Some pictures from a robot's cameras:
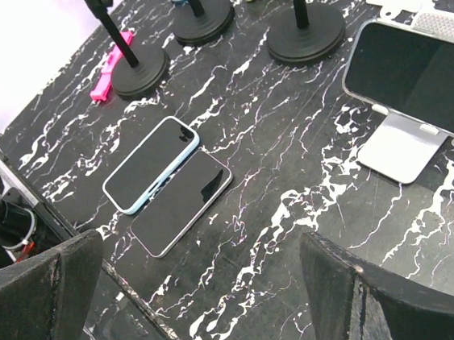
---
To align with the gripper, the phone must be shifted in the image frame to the left.
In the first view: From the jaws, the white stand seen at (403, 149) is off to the right as seen in the photo.
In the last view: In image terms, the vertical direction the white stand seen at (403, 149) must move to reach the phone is up.
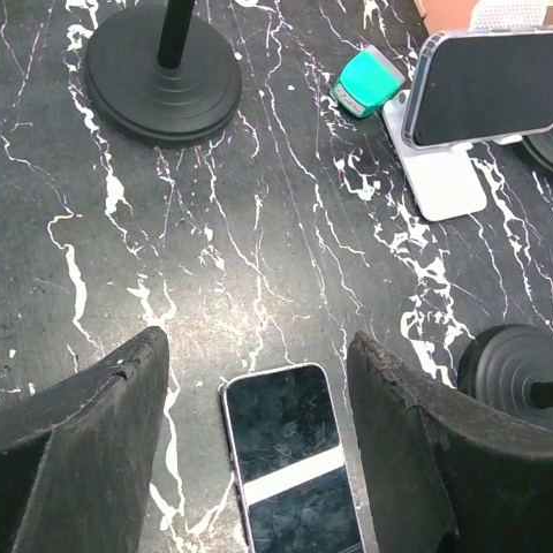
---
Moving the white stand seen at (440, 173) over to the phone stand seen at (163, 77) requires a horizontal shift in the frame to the left.
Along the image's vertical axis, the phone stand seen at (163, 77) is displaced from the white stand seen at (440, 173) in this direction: up.
